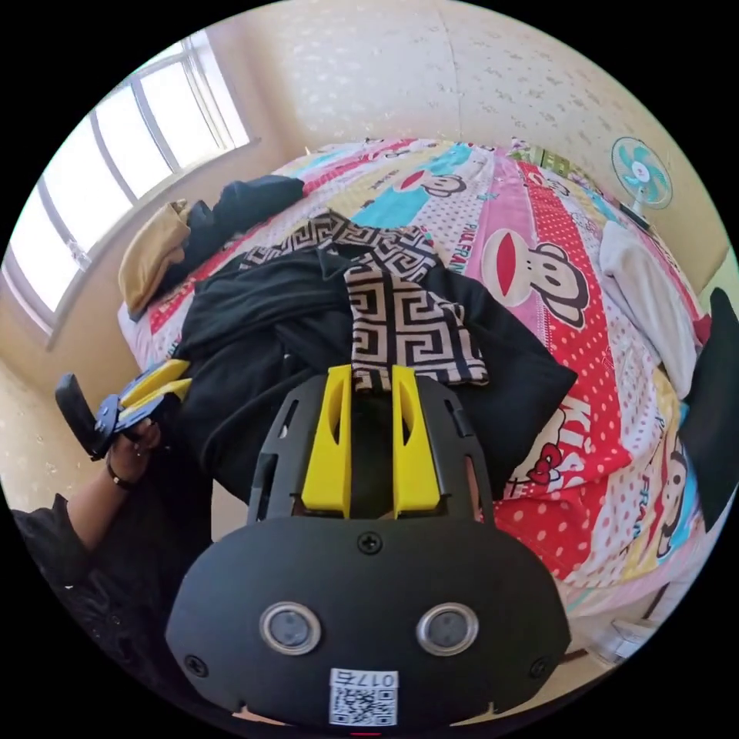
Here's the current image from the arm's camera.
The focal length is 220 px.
how far pixel column 406, row 199 from pixel column 281, row 214
(in cm) Just the number.
=> 30.5
nearer the camera? pixel column 301, row 433 or pixel column 535, row 248
=> pixel column 301, row 433
What's the camera depth reading for pixel column 404, row 450 in cm? Just the number.
=> 7.4
Is pixel column 406, row 199 at less than 60 cm from the camera?
=> Yes
Verify: pixel column 281, row 214 has smaller depth from the camera than pixel column 529, row 483.
=> No
Is pixel column 530, row 297 out past 50 cm from the camera?
=> No
